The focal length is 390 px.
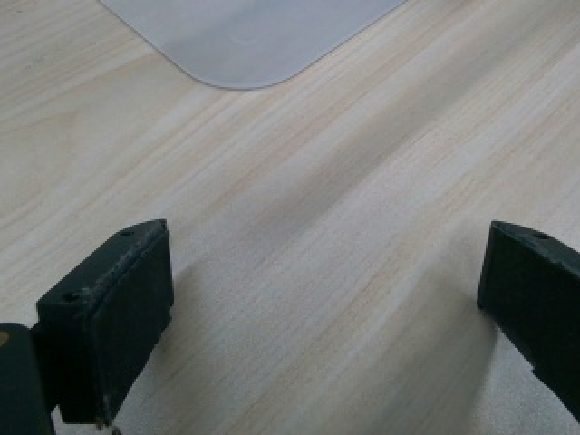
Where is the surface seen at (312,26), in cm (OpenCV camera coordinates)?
(1.2, -10.1, 20.7)

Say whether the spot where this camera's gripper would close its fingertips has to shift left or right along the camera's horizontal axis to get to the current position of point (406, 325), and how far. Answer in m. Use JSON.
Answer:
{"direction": "right", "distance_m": 0.030}

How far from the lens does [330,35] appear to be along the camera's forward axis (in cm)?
20.3

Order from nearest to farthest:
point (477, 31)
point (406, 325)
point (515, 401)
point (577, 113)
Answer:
point (515, 401) → point (406, 325) → point (577, 113) → point (477, 31)

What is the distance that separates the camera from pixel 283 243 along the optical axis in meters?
0.149

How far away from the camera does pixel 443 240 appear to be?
0.148 m

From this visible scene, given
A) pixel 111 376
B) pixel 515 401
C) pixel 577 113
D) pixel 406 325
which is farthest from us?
pixel 577 113

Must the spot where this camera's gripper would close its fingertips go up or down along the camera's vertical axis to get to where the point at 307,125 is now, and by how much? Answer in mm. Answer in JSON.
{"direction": "up", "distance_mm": 48}

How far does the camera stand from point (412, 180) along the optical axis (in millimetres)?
161

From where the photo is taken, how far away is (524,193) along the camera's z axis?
0.516 ft

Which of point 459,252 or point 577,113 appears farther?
point 577,113

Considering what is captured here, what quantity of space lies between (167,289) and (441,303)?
0.090 meters

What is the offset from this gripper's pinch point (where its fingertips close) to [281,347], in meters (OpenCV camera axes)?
(-0.013, 0.036, 0.018)

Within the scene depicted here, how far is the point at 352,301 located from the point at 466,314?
0.121 feet

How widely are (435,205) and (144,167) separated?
0.400 ft

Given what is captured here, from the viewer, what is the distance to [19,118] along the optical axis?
0.601ft

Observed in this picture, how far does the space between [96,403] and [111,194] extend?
11.0 centimetres

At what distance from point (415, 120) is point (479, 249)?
6.4cm

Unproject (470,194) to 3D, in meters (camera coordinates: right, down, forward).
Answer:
(0.072, -0.009, 0.157)

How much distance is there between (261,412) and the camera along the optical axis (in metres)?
0.122

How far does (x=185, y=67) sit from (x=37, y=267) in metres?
0.113

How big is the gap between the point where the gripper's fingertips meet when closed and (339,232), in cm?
3.8

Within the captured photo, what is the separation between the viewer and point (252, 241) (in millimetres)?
150

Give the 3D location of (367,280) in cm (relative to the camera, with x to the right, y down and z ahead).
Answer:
(2.8, 2.3, 14.2)

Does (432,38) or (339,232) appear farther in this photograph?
(432,38)

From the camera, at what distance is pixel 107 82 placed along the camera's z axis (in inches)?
7.58

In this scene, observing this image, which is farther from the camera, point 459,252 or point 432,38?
point 432,38
